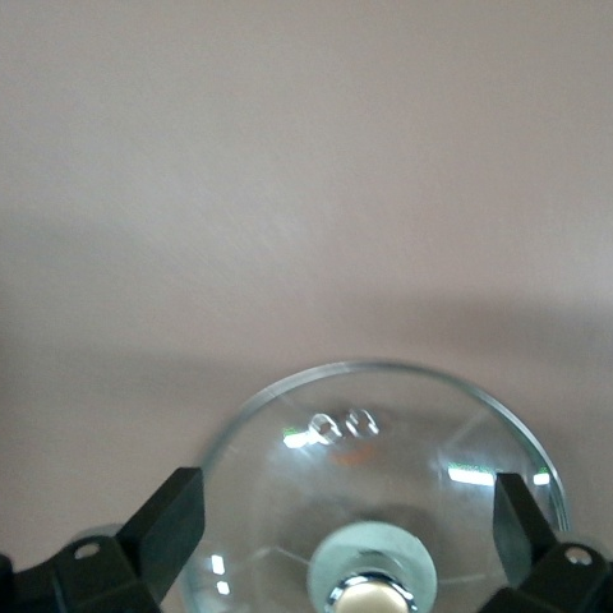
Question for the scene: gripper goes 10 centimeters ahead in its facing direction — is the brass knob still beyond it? no
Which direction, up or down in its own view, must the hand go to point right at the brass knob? down
